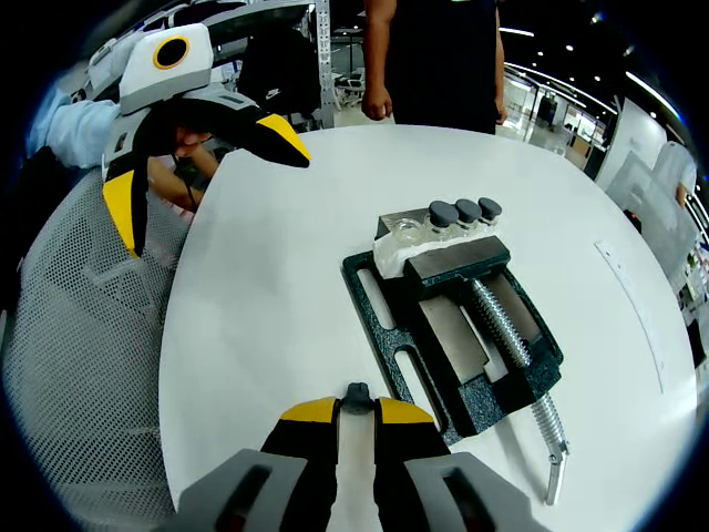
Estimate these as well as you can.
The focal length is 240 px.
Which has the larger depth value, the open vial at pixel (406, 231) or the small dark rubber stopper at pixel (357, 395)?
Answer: the open vial
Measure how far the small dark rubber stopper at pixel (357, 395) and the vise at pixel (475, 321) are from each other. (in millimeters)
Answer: 86 millimeters
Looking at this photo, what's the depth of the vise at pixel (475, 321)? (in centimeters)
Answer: 13.6 centimeters
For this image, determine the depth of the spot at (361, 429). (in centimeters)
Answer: 11.7 centimeters
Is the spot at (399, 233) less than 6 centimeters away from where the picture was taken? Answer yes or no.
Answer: no
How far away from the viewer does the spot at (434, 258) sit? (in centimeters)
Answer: 13.3 centimeters
